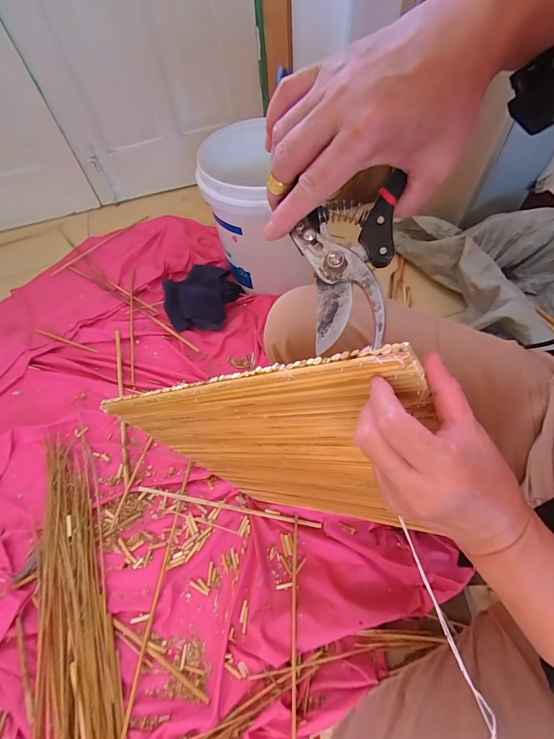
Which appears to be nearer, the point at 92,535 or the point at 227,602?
the point at 227,602

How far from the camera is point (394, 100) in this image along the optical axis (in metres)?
0.181

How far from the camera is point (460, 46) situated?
175mm

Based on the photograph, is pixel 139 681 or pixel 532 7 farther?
pixel 139 681

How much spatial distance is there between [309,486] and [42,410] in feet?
2.284

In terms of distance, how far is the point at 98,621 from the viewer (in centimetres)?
57.1

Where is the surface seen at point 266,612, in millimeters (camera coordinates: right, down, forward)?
(-17, 404, 561)

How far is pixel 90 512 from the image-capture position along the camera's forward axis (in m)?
0.654

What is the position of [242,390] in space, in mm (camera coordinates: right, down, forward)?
(-32, 19, 312)

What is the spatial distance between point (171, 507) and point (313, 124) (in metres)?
0.662

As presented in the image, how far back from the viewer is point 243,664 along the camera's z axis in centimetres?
52.8

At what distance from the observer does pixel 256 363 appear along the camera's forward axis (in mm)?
815

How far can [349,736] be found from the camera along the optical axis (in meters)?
0.241

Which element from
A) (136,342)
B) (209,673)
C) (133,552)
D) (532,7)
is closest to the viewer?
(532,7)

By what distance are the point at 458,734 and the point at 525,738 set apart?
4.7 cm

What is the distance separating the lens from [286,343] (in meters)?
0.344

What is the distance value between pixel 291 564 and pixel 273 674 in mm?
152

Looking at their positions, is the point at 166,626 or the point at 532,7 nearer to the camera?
the point at 532,7

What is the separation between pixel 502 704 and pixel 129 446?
675 mm

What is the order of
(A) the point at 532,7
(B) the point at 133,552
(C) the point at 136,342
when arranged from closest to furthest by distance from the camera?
1. (A) the point at 532,7
2. (B) the point at 133,552
3. (C) the point at 136,342

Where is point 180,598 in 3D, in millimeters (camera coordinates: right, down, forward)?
(-168, 397, 585)

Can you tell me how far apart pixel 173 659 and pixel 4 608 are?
0.312m

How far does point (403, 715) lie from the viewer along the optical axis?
0.239 metres
